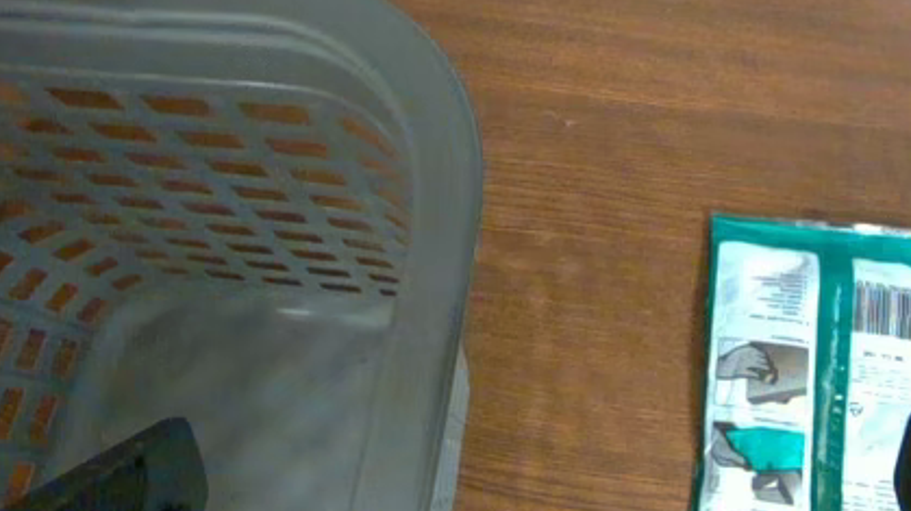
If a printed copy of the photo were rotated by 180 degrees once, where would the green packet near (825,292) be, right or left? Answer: left
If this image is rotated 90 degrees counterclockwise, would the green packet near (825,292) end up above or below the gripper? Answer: above
